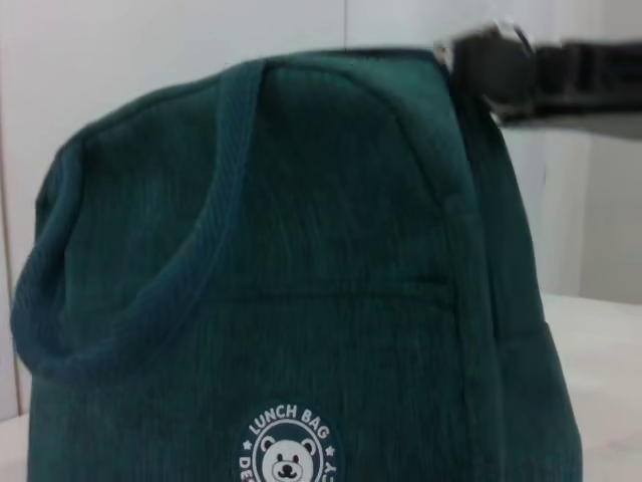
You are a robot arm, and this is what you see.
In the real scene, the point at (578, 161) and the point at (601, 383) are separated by 0.821 m, point to point.
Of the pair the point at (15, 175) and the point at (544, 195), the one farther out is the point at (544, 195).
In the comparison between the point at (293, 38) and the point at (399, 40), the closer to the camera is the point at (293, 38).
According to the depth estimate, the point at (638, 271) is 1.189 m from the camera.
